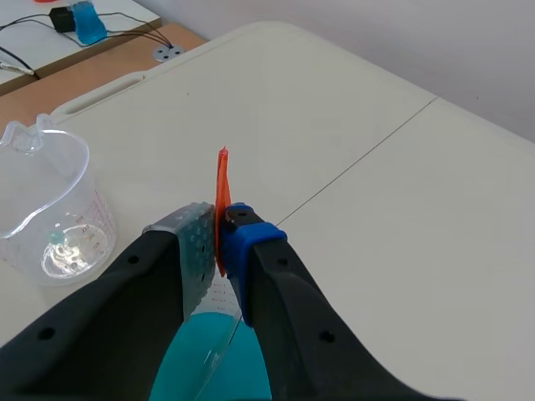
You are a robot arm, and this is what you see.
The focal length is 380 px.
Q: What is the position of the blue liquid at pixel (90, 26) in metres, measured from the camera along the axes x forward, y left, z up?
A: 0.873, 0.391, 0.434
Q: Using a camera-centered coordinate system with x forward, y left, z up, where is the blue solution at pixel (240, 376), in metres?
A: 0.223, 0.009, -0.100
